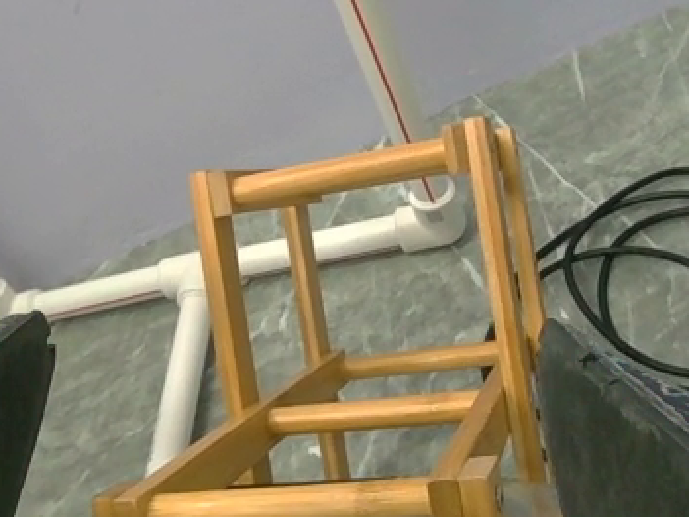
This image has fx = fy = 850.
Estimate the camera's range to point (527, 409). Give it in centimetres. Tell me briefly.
Point (527, 409) lies at roughly 33.4 centimetres from the camera.
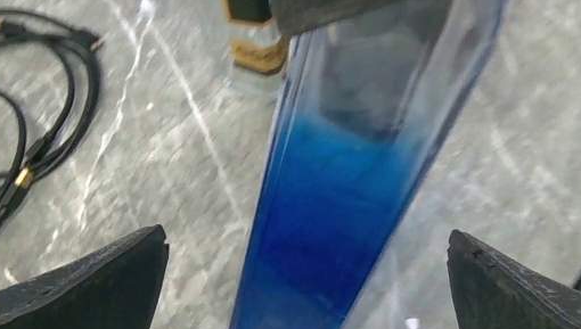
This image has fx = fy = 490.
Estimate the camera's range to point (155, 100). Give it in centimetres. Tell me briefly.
Point (155, 100) lies at roughly 42.5 centimetres from the camera.
